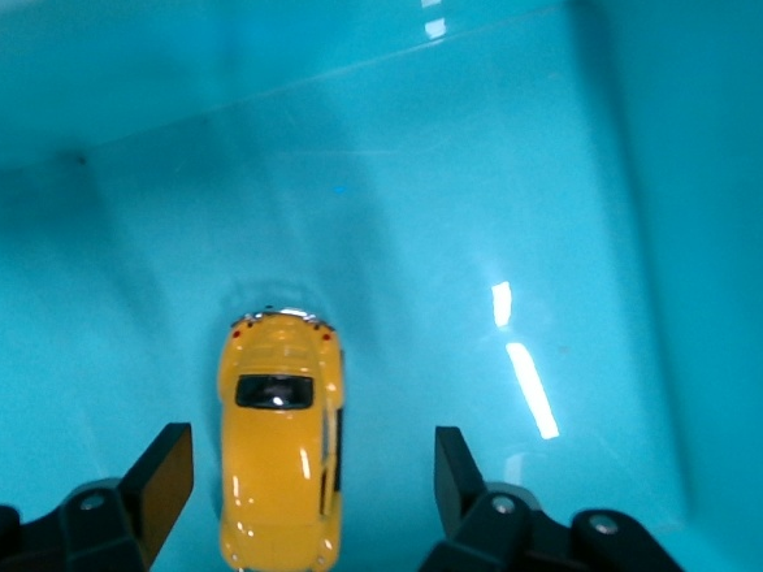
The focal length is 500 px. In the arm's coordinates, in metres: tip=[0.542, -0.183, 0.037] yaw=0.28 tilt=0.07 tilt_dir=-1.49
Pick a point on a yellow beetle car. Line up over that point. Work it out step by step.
Yellow beetle car: at (281, 455)
Spot straight below the gripper: (320, 418)
Gap right in the image: about -0.014 m
Gap up in the image: about -0.014 m
Image right, in the arm's axes = (cos(yaw), sin(yaw)) = (cos(0.28), sin(0.28)) = (0.961, 0.276)
Image up, in the arm's axes = (-sin(yaw), cos(yaw)) = (-0.276, 0.961)
Move = gap right * image right + gap up * image up = -0.014 * (0.961, 0.276) + (-0.014) * (-0.276, 0.961) = (-0.010, -0.017) m
Target = tip + move = (0.542, -0.183) + (-0.010, -0.017) = (0.532, -0.200) m
Distance to move = sqrt((-0.010)^2 + (-0.017)^2) = 0.01972 m
Lined up to begin with (within 0.02 m)? 0.01972 < 0.02, so yes
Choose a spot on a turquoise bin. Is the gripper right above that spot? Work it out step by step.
Turquoise bin: at (555, 208)
Spot straight below the gripper: (320, 418)
Gap right in the image: about 0.091 m
Gap up in the image: about 0.073 m
Image right, in the arm's axes = (cos(yaw), sin(yaw)) = (cos(0.28), sin(0.28)) = (0.961, 0.276)
Image up, in the arm's axes = (-sin(yaw), cos(yaw)) = (-0.276, 0.961)
Move = gap right * image right + gap up * image up = 0.091 * (0.961, 0.276) + 0.073 * (-0.276, 0.961) = (0.067, 0.095) m
Target = tip + move = (0.542, -0.183) + (0.067, 0.095) = (0.609, -0.088) m
Distance to move = sqrt(0.067^2 + 0.095^2) = 0.116 m
Lined up (within 0.02 m)? 0.116 >= 0.02, so no
